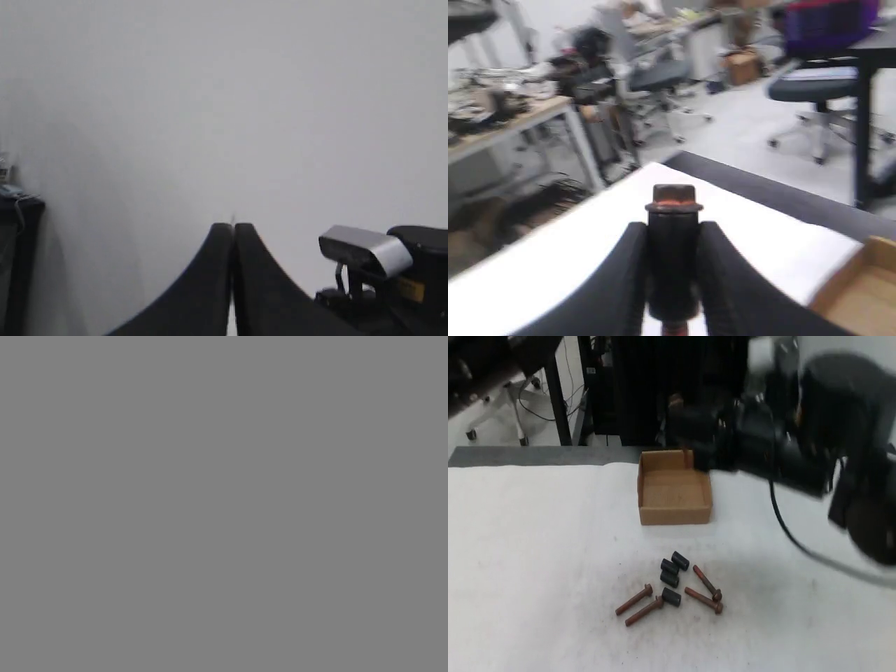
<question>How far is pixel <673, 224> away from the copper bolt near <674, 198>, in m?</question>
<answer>0.010 meters</answer>
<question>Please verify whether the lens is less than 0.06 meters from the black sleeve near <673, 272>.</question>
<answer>nope</answer>
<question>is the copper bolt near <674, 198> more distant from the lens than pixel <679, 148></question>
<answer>nope</answer>
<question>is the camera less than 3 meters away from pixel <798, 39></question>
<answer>yep</answer>
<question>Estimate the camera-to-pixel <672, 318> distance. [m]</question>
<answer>0.105 meters</answer>
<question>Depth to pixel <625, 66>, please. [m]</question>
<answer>2.499 meters</answer>
